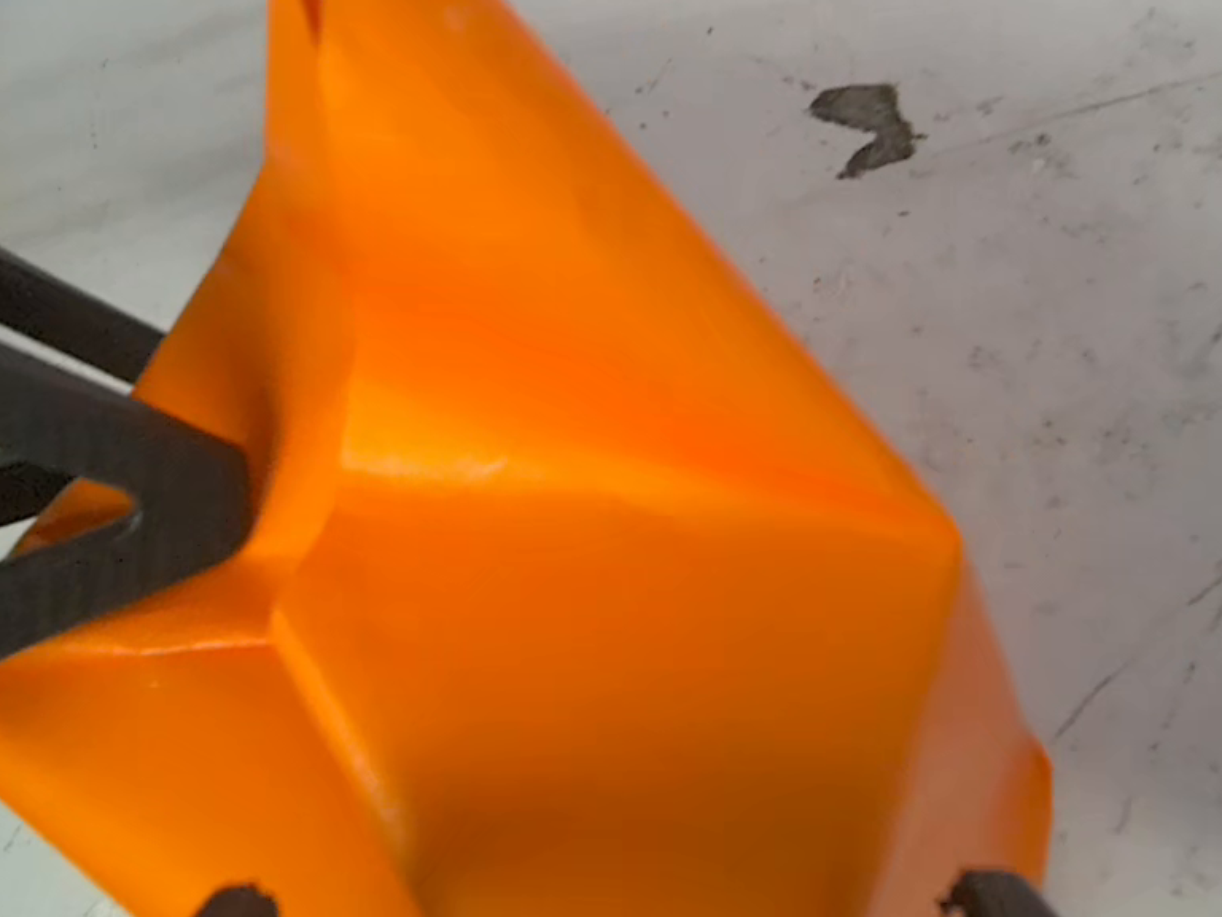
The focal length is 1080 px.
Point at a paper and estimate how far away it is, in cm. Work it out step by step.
Pixel: (584, 472)
Endpoints: (127, 911), (792, 336)
Size in pixels = sqrt((792 - 127)^2 + (911 - 336)^2) = 879 px
True size: about 10.1 cm
Distance from the camera = focal length * true size / size in pixels = 1080 * 10.1 / 879 = 12.4 cm
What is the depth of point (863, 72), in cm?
29.2
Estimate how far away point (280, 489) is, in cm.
14.8
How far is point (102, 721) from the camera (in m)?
0.140
